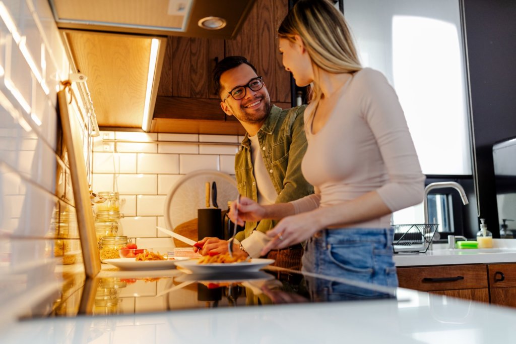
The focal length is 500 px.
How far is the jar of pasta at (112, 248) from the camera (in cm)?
164.1
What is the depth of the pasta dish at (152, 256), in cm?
132.7
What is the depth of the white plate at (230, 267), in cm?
99.5
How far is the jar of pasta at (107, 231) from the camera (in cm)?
186.5
